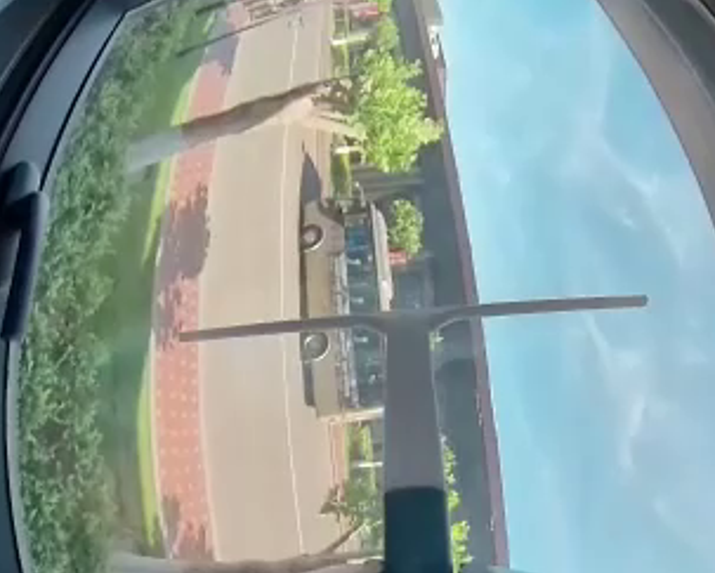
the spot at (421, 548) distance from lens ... 3 inches
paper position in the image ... not in frame
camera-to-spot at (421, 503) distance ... 4 inches
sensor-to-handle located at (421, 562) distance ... 3 inches
